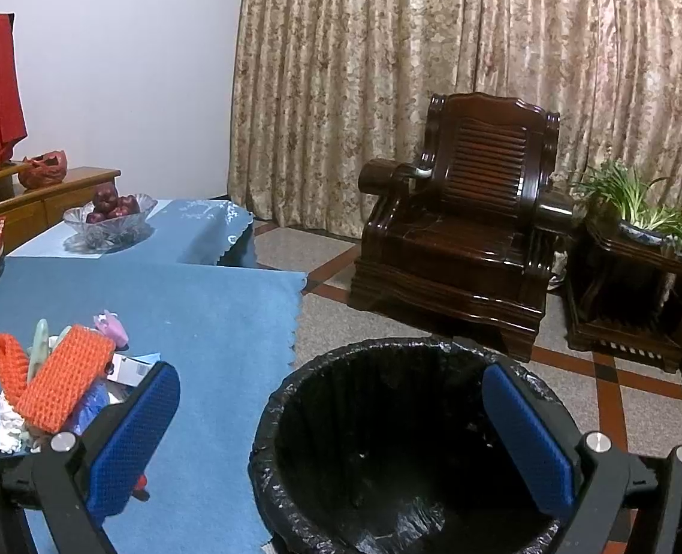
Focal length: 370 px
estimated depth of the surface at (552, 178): 5.1 ft.
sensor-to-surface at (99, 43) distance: 4.6 ft.
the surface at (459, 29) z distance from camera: 5.3 ft.
